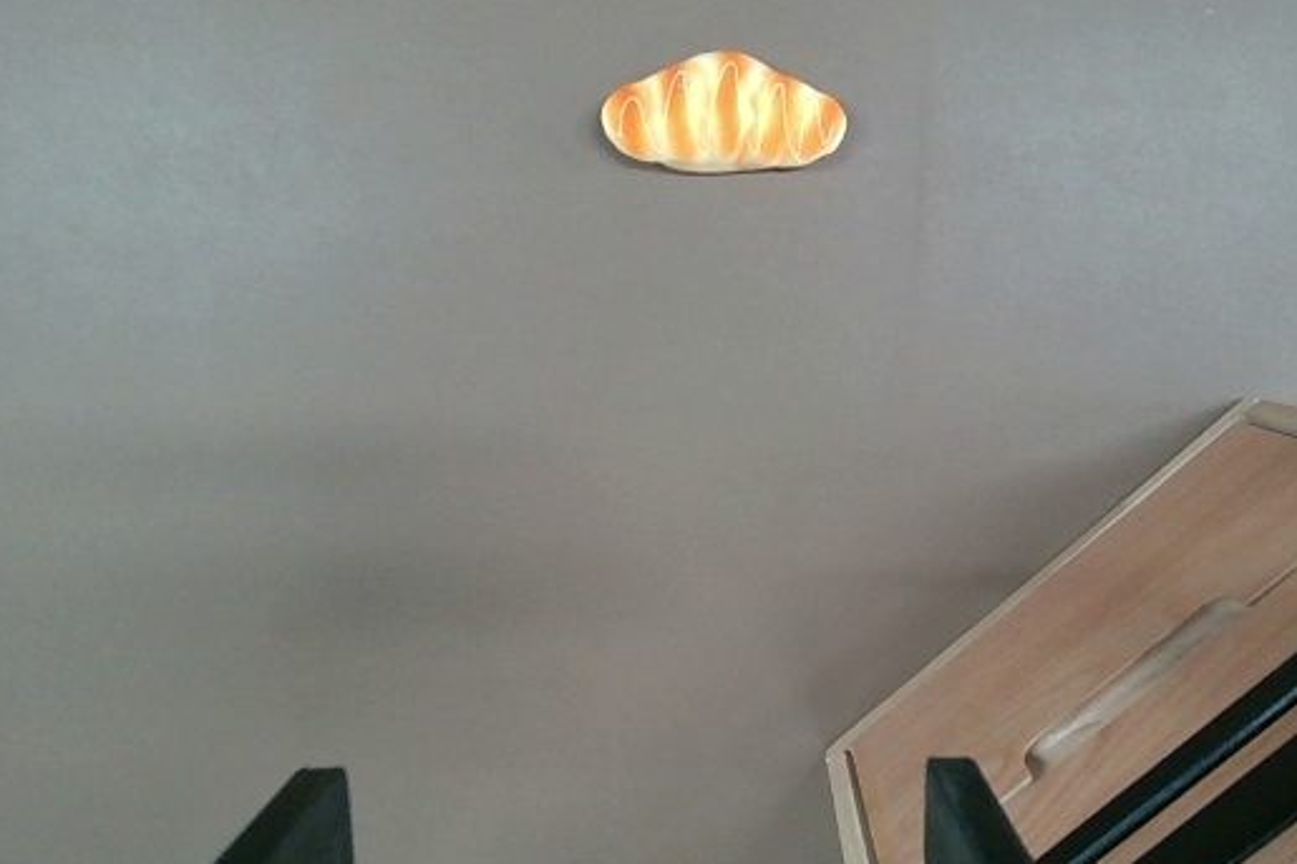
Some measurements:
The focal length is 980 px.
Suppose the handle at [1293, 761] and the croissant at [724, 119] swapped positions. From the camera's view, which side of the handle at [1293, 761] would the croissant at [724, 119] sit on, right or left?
right
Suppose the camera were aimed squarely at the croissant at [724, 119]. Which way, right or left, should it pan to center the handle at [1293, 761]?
right
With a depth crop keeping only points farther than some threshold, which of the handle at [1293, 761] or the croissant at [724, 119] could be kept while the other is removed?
the croissant
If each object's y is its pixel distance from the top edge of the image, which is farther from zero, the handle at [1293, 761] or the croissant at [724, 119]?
the handle
